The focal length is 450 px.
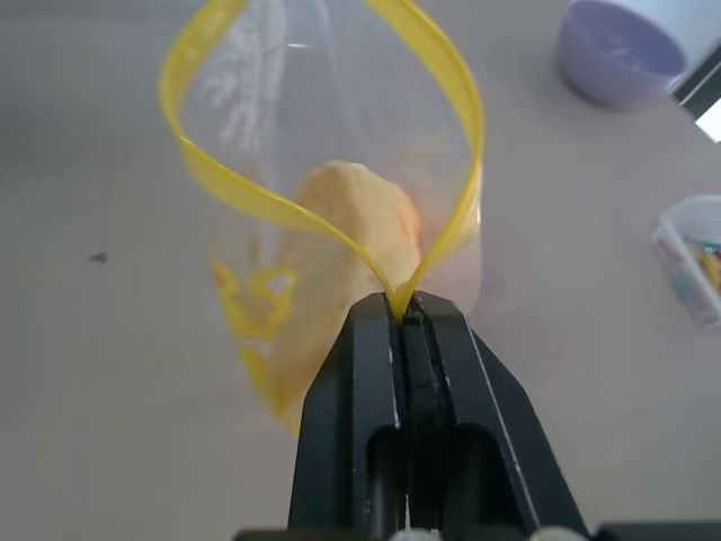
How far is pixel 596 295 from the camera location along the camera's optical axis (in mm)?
324

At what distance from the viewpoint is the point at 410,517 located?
6.5 centimetres

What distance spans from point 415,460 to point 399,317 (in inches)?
1.10

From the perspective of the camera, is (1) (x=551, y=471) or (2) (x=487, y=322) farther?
(2) (x=487, y=322)

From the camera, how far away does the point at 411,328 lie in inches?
3.05

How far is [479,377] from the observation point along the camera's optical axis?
0.216 feet

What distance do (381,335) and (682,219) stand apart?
401 millimetres

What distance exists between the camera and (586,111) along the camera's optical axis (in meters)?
0.460

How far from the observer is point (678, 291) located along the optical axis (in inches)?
13.67

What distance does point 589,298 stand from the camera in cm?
32.2

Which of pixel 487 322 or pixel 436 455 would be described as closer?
pixel 436 455

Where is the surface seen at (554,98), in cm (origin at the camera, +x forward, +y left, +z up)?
(46.0, -20.8, 17.8)

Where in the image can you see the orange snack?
(355, 220)

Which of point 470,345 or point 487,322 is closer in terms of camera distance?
point 470,345

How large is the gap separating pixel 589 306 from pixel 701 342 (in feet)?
0.299

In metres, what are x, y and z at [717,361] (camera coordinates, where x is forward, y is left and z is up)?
(0.317, -0.262, -0.066)

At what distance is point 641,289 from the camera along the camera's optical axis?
33.9 cm
